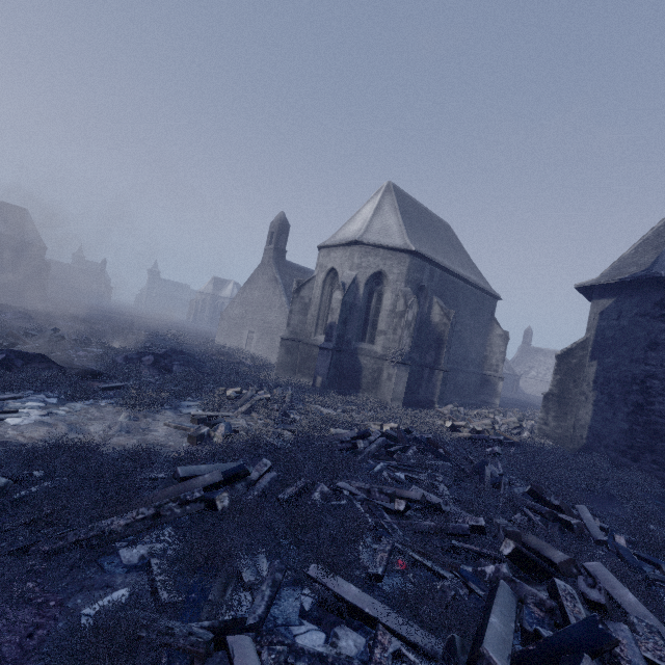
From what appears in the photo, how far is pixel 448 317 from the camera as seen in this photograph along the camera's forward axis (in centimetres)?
1703

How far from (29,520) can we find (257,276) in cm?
2814

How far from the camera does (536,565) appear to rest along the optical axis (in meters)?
4.19

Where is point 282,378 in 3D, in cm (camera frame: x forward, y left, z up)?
(1636, 248, -227)

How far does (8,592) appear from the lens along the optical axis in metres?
2.77

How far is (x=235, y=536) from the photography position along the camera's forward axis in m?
3.54

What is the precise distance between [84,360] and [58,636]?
1309cm

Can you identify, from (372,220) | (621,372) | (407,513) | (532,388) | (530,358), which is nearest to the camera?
(407,513)

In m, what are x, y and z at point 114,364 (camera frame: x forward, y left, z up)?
(11.62, 7.61, -1.11)

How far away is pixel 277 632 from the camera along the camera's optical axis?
119 inches

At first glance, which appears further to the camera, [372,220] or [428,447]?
[372,220]

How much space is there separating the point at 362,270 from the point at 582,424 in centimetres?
1152

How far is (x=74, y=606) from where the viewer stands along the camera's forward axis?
2912mm

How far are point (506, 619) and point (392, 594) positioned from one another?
1.08 meters

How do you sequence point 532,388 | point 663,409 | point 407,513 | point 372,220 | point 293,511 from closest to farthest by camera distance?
point 293,511 → point 407,513 → point 663,409 → point 372,220 → point 532,388

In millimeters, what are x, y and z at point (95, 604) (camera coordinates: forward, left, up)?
(2664, 1902, -2177)

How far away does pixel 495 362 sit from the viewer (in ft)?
72.9

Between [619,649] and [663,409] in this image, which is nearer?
[619,649]

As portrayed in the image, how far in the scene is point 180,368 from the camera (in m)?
13.1

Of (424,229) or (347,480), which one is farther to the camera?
(424,229)

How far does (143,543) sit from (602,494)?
10.8m

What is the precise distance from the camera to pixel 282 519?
14.6 feet

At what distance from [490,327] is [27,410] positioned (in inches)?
905
